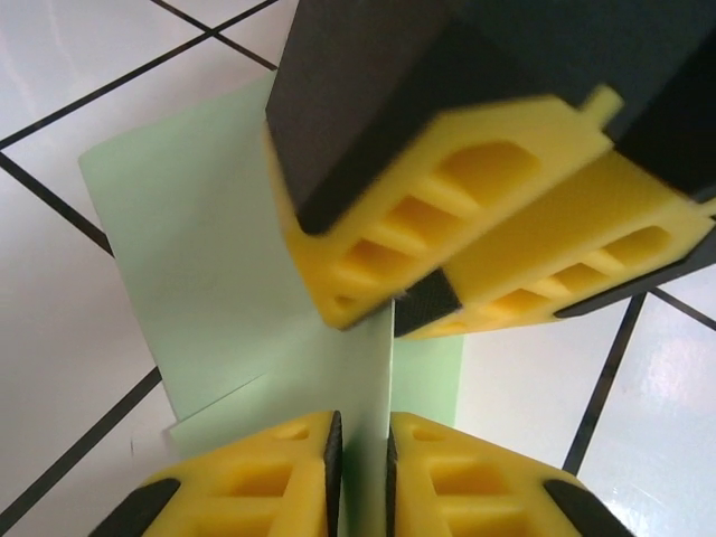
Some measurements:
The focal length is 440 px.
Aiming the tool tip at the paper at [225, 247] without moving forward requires 0.042m to the left and 0.018m up.
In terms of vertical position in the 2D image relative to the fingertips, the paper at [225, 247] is further up.
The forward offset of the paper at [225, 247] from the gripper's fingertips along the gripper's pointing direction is 0.057m.
